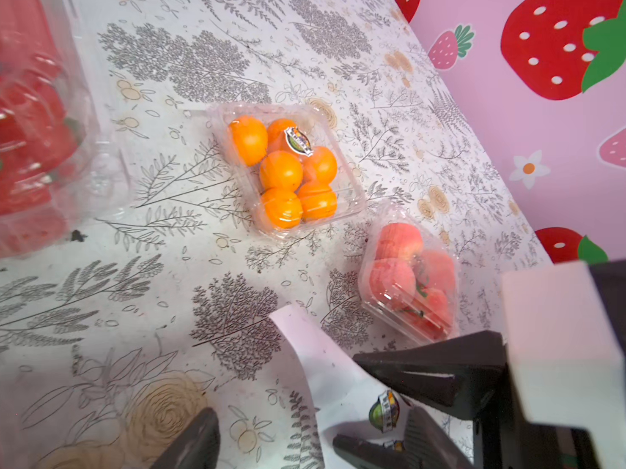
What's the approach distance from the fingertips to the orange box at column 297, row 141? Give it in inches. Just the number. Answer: 6.5
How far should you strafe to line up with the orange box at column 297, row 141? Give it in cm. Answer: left: 1.4
